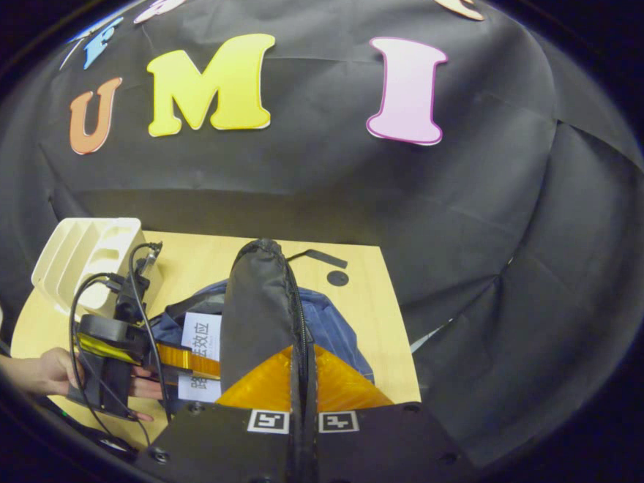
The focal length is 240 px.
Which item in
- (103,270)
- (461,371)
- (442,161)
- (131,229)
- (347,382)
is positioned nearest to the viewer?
(347,382)

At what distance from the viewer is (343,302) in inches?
21.71

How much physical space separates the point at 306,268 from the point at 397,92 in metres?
0.544

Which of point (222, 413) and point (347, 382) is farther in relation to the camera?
point (347, 382)

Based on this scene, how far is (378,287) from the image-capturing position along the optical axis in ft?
1.991

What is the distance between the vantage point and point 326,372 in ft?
0.333

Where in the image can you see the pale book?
(200,337)

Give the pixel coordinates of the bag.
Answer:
(331, 322)

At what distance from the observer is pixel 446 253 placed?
26.22 inches

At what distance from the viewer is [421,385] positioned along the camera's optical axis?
0.878m

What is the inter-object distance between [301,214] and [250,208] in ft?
0.464

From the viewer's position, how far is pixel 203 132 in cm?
50.4

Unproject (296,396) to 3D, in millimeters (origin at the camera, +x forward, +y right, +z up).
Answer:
(78, -9, -70)

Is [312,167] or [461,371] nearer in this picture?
[312,167]

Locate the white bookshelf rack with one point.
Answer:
(85, 256)

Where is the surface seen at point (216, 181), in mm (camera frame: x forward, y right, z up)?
(587, -275, 188)

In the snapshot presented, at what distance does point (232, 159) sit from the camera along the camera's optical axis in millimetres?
549

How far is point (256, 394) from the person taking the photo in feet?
0.251

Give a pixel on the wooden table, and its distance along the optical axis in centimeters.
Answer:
(364, 301), 56.3 centimeters

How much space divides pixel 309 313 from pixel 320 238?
1.056 feet

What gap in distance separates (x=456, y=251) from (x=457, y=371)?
55.4cm
